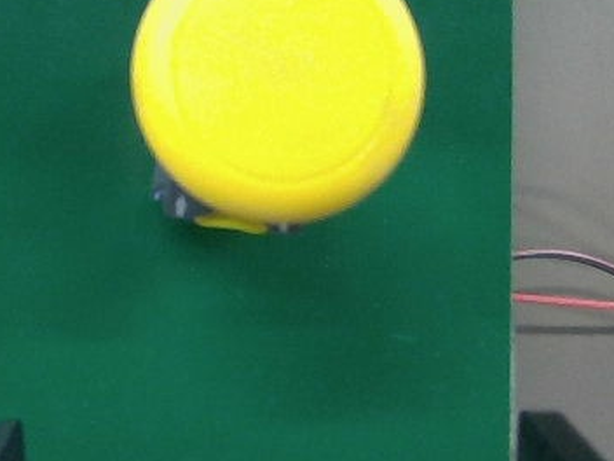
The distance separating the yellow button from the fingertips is 3.2 inches.
